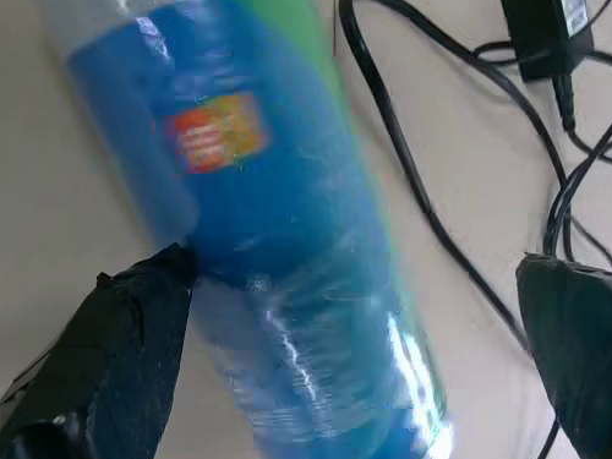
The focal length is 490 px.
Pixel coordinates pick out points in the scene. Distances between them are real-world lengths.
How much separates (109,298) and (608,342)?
7.4 centimetres

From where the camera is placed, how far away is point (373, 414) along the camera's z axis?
0.370 feet

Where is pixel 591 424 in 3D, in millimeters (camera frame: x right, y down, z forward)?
(44, 30, 74)

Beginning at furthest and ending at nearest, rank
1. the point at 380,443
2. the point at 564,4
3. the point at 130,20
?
1. the point at 564,4
2. the point at 380,443
3. the point at 130,20

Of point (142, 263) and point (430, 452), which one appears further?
point (430, 452)

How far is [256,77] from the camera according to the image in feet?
0.29

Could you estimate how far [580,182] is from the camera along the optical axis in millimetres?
291

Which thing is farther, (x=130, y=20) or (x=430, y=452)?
(x=430, y=452)

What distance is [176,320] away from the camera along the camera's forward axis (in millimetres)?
87

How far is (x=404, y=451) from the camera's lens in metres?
0.12

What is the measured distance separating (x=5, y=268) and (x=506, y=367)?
0.23 m

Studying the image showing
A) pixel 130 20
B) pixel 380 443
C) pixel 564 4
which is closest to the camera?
pixel 130 20

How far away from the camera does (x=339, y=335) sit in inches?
4.16

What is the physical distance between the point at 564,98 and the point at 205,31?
0.24 metres

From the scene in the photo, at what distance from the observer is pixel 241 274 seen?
9.8 cm

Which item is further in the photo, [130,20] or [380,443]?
[380,443]

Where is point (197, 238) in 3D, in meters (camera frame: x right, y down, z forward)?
(-0.022, 0.002, 0.097)

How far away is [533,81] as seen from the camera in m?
0.25

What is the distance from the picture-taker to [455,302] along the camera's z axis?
0.21 meters

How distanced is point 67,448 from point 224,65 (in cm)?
6.3

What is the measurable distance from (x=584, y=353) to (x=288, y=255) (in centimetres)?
5.4

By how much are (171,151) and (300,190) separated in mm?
25

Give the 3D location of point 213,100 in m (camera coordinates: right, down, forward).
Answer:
(-0.016, -0.023, 0.086)
